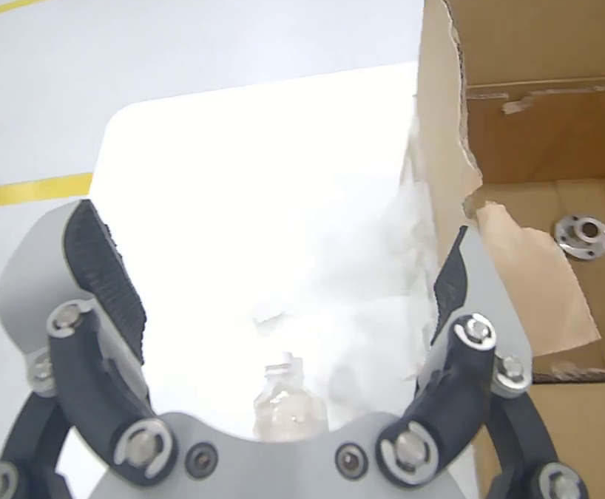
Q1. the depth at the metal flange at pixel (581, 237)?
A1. 0.385 meters

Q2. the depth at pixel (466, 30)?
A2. 0.277 meters

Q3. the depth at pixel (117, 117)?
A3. 0.559 meters

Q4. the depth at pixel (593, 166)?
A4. 0.396 meters

